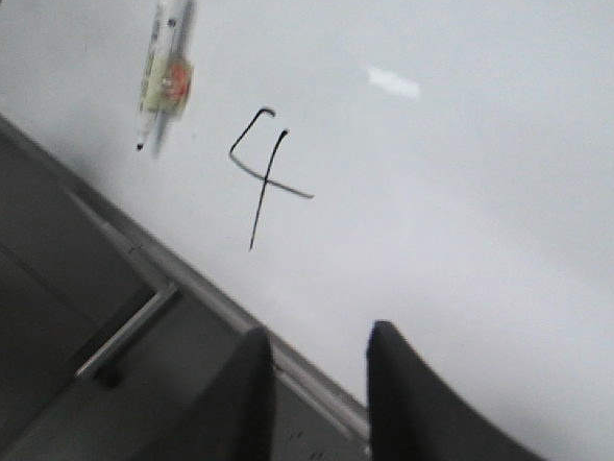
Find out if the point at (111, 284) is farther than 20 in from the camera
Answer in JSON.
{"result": true}
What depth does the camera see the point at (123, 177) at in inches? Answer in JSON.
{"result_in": 19.2}
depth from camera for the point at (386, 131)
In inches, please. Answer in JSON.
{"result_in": 11.4}
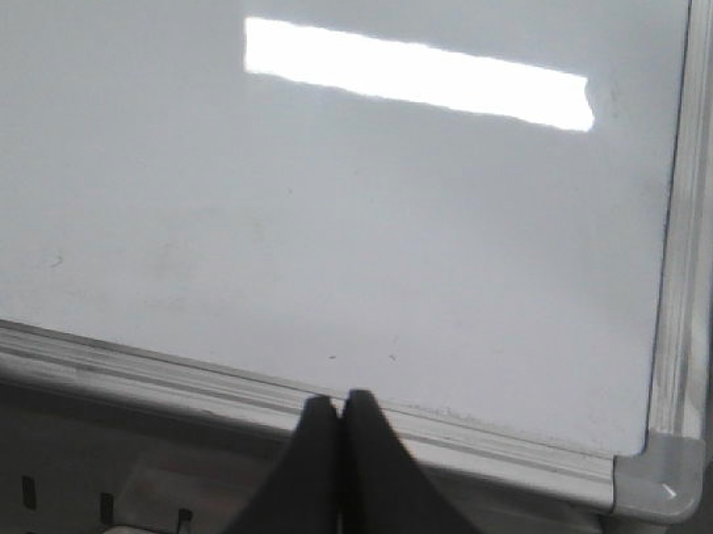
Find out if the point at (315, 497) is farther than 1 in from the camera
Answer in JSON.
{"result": true}
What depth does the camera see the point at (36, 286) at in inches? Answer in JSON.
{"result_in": 9.2}
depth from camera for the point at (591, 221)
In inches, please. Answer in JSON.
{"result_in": 9.7}
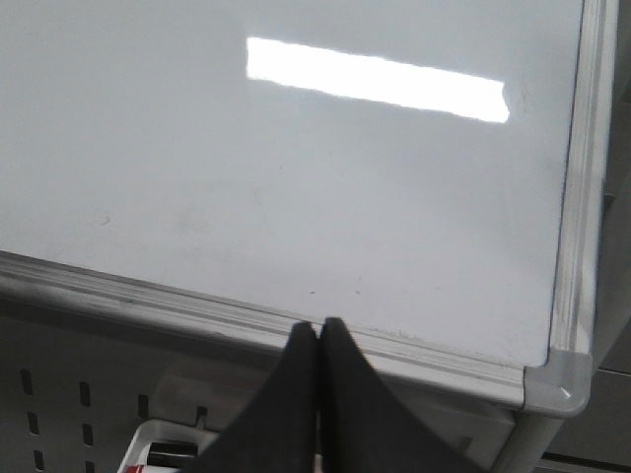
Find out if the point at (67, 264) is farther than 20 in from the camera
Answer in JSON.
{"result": false}
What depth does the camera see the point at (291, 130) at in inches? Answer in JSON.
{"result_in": 9.8}
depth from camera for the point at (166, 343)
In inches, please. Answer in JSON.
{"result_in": 11.0}
